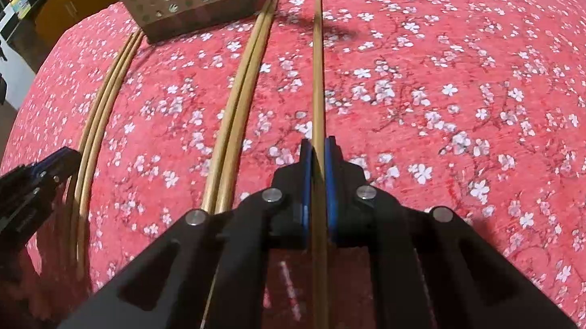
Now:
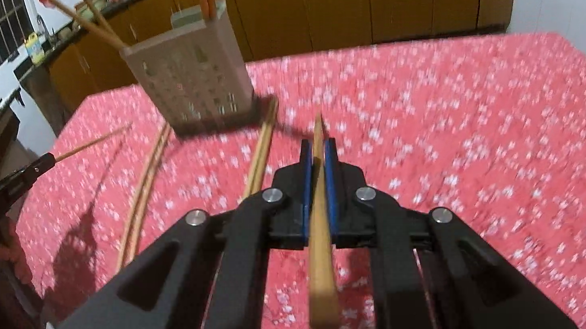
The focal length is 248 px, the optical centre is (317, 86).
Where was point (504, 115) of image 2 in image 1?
[551, 36]
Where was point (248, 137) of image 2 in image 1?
[238, 31]
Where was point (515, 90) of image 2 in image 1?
[556, 15]
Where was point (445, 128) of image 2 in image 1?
[495, 34]
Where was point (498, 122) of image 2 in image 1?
[548, 41]
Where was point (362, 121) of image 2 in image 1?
[393, 12]
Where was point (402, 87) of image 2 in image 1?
out of view
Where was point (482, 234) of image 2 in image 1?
[556, 170]
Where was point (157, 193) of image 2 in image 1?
[117, 115]
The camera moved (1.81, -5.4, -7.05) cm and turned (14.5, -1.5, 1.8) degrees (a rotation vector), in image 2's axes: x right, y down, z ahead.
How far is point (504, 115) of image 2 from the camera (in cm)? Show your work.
Match in image 1: (551, 36)
Lens distortion: too large to triangulate
Depth by eye: about 24.1 cm
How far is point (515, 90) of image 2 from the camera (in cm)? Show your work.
Match in image 1: (556, 15)
Lens distortion: too large to triangulate
Depth by eye: about 26.7 cm
